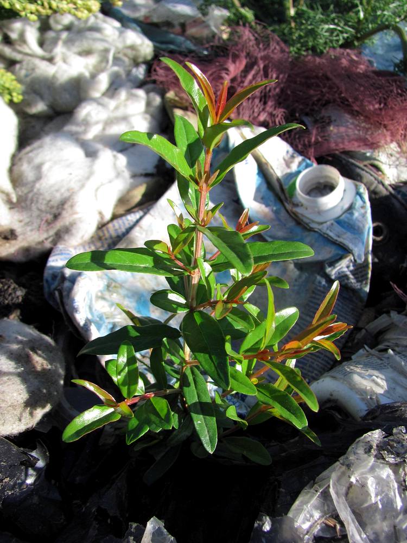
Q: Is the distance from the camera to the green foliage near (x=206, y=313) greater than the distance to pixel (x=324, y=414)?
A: No
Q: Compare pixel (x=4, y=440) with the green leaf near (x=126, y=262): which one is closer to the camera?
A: The green leaf near (x=126, y=262)
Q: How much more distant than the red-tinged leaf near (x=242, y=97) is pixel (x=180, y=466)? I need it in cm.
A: 15.0 cm
